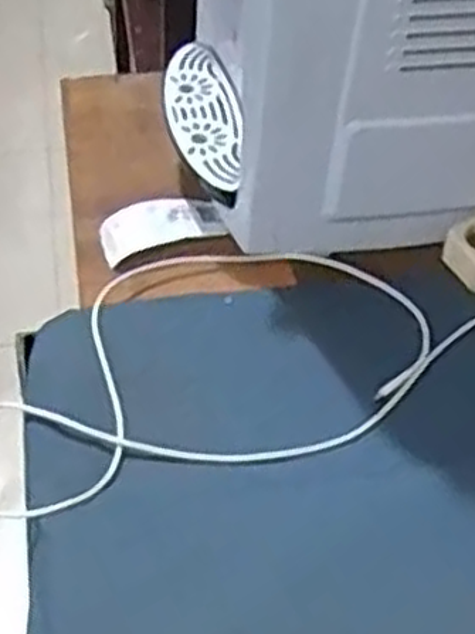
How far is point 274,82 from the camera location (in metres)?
0.805

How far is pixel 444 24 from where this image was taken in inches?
30.03

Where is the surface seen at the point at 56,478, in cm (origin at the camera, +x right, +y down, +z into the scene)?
(-13.9, 12.3, 73.0)

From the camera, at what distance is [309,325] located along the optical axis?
0.870 m

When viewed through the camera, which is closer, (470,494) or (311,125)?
(470,494)

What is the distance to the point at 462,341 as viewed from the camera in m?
0.837

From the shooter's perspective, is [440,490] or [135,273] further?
[135,273]

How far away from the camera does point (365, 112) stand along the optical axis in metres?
0.814

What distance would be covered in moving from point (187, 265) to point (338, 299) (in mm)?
148

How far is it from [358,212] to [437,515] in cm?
31.3

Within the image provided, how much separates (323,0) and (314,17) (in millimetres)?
17

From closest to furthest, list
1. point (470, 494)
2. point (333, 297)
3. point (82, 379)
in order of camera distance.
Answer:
point (470, 494), point (82, 379), point (333, 297)

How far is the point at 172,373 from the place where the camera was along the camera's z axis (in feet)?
2.846

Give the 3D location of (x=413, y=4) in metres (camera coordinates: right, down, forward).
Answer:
(0.136, -0.242, 0.741)

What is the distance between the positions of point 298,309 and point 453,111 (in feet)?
0.723

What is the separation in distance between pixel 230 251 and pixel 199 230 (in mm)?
38

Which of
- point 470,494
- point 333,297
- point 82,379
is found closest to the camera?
point 470,494

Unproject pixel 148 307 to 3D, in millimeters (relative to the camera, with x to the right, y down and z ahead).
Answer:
(-83, -9, 883)

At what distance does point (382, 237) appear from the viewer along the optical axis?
923 mm

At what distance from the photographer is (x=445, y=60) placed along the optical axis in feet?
2.583

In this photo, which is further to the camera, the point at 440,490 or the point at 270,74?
the point at 270,74

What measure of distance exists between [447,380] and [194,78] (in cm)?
43.2

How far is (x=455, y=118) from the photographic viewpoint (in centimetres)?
83.3
